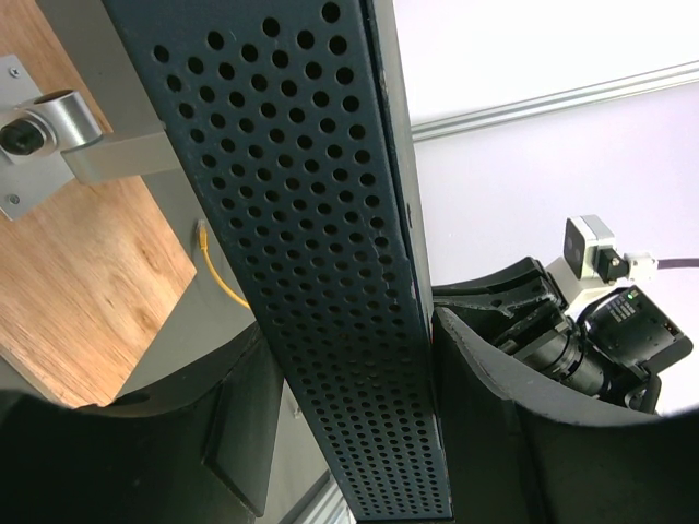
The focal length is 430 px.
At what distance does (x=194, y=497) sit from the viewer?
0.070 meters

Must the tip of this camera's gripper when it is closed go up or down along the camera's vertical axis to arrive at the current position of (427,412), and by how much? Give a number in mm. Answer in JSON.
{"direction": "down", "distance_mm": 27}

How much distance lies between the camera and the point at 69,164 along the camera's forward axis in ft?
1.050

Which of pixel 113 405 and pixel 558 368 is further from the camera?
pixel 558 368

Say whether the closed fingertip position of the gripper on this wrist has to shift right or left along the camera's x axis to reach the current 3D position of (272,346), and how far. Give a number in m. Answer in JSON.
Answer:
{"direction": "left", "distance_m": 0.024}

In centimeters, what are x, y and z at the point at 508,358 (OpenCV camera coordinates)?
(3.5, 2.2, 9.8)

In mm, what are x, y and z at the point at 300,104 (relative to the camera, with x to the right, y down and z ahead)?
(-10, -29, 78)

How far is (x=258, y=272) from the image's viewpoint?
103mm

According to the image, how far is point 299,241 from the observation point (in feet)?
0.313

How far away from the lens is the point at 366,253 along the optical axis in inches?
3.81

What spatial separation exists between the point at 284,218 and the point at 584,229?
1.031 ft

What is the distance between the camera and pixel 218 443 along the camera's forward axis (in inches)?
3.11

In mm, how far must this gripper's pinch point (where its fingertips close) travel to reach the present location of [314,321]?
41

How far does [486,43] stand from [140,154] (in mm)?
740

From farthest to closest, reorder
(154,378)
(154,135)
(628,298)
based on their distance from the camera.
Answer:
(154,378), (628,298), (154,135)

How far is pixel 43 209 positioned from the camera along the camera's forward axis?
343 mm

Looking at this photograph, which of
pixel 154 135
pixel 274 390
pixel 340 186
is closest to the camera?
pixel 340 186

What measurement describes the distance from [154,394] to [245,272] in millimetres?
35

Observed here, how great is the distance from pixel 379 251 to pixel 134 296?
1.319ft

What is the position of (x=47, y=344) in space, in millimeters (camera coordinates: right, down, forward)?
(-241, 64, 330)

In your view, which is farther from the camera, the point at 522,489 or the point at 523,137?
the point at 523,137

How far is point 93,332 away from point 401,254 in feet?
1.215

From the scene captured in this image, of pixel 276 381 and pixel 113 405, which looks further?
pixel 276 381

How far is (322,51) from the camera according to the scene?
0.072 metres

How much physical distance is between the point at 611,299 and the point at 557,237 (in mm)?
561

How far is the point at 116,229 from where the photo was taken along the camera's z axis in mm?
415

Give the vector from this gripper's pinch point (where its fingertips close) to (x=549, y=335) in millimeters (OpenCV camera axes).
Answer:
(159, 41, 200)
